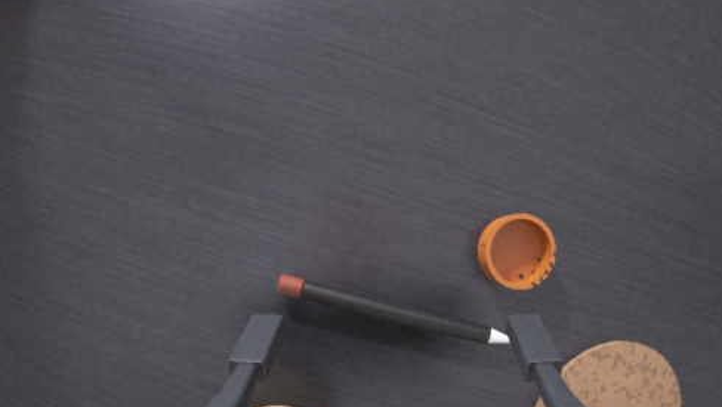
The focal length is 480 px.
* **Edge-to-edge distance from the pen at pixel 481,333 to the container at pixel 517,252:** 1.8 cm
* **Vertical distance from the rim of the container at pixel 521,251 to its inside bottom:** 1.0 cm
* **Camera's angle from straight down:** 5°
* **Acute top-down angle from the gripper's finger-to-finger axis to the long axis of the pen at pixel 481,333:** 15°
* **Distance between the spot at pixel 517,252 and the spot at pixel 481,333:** 3.7 cm
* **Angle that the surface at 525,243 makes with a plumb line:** 90°
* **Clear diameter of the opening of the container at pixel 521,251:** 2.7 cm
